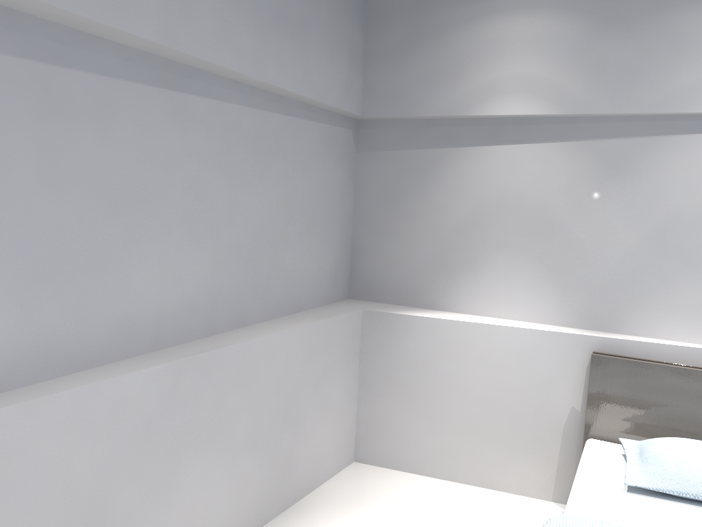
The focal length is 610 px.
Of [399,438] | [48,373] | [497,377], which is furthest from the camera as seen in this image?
[399,438]

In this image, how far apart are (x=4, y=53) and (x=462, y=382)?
8.37 ft

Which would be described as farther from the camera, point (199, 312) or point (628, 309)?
point (628, 309)

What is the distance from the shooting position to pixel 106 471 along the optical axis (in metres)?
2.00

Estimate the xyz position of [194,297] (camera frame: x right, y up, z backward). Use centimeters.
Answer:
(-65, -14, -250)

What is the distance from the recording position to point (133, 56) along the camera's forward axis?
2109 millimetres

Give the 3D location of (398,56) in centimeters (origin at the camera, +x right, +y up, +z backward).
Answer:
(27, 117, -343)

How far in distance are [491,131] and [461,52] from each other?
452 millimetres

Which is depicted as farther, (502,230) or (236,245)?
(502,230)

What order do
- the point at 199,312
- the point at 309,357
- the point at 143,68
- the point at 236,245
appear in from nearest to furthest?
the point at 143,68 → the point at 199,312 → the point at 236,245 → the point at 309,357

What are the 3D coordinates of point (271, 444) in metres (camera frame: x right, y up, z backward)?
(-0.37, -0.83, -2.80)

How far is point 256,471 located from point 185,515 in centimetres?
43

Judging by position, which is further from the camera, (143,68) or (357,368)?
(357,368)

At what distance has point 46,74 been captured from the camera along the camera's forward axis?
71.7 inches

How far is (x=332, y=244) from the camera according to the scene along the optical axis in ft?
11.6

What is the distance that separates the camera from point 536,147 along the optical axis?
3.23m

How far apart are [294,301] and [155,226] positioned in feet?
3.57

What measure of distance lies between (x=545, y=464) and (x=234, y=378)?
5.67 feet

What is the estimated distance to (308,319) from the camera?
122 inches

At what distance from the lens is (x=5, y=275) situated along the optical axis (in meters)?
1.76

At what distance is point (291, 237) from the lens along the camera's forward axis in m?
3.14

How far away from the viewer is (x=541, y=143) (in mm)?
3221

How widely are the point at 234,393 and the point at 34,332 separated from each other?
0.89 m
